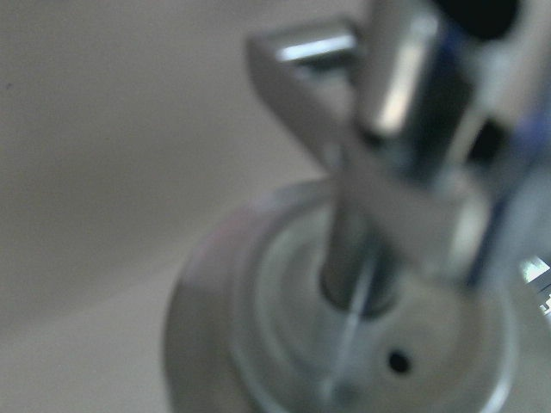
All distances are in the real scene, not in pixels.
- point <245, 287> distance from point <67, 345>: 34.6 cm.
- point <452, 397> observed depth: 17.4 cm.
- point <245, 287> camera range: 19.3 cm.
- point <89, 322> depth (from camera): 42.6 cm.
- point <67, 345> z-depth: 43.7 cm.
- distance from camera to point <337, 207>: 15.2 cm.
